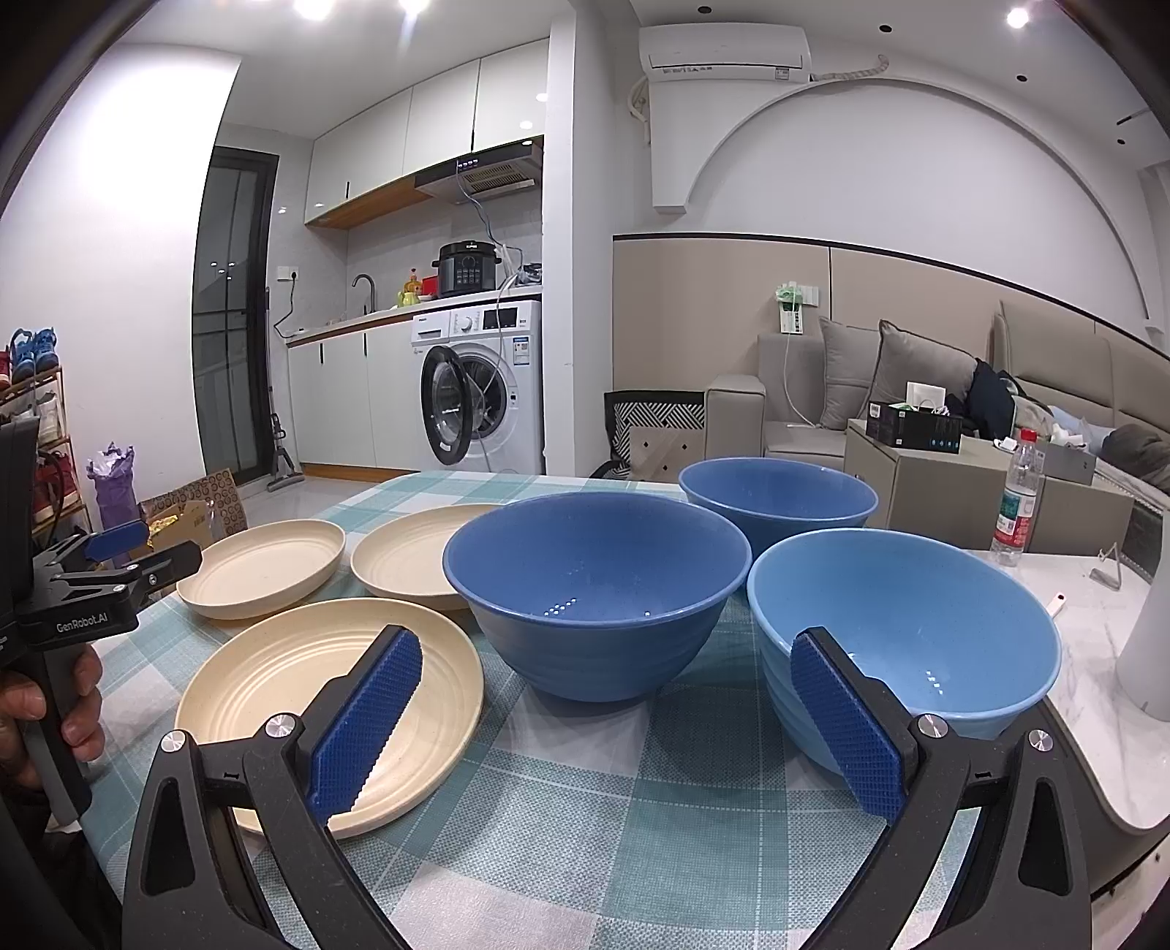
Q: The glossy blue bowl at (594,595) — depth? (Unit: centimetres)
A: about 30.7 cm
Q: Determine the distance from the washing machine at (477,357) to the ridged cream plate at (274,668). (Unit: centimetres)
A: about 165.5 cm
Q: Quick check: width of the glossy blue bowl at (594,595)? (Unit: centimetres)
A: about 11.7 cm
